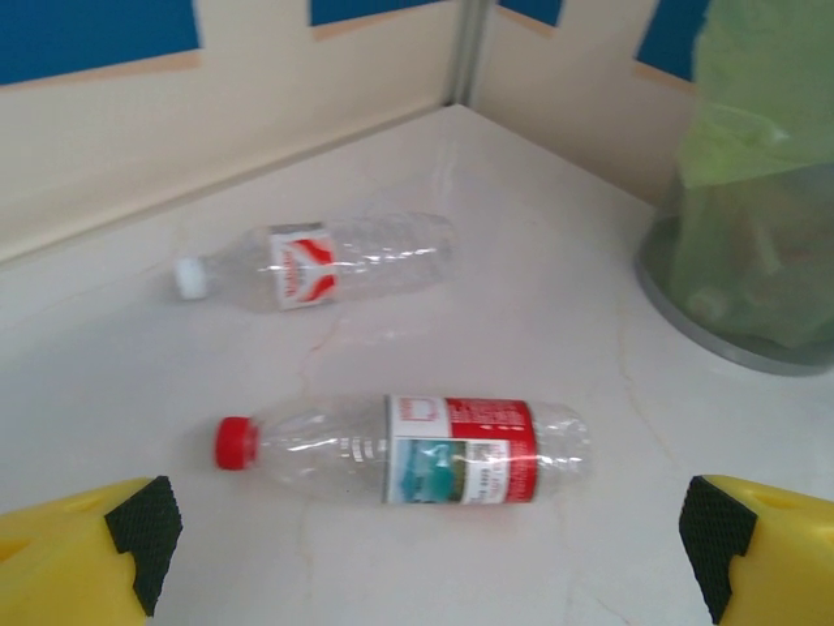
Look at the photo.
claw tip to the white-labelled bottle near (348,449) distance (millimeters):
222
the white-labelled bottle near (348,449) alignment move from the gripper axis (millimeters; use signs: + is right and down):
-44, 134
